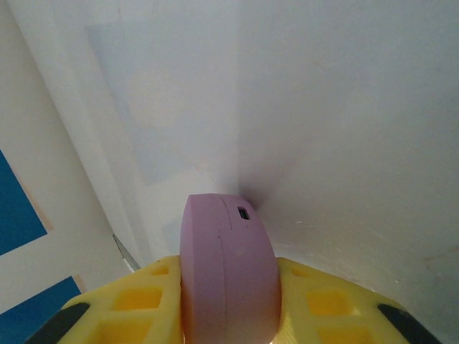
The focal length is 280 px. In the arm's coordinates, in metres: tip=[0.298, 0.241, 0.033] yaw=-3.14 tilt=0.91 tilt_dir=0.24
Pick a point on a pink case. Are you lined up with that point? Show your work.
Pink case: pixel (228, 264)
Where the gripper would land if it went straight down: (278, 239)
Error right in the image ≈ 0.008 m, after correcting for the viewing angle (in raw pixels, the point is left of the landing spot)
Error up in the image ≈ 0.020 m, after correcting for the viewing angle (in raw pixels, the point is below the landing spot)
Image right, in the arm's axes = (cos(yaw), sin(yaw)) = (cos(-3.14), sin(-3.14)) = (-1.000, -0.002)
Image up, in the arm's axes = (-sin(yaw), cos(yaw)) = (0.002, -1.000)
Move = error right × image right + error up × image up = 0.008 × (-1.000, -0.002) + 0.020 × (0.002, -1.000) = (-0.008, -0.020) m
New position = tip + move = (0.298, 0.241) + (-0.008, -0.020) = (0.290, 0.221) m
Length of the move = √((-0.008)² + (-0.020)²) = 0.022 m
Lined up (within 0.02 m)? 0.022 ≥ 0.02, so no
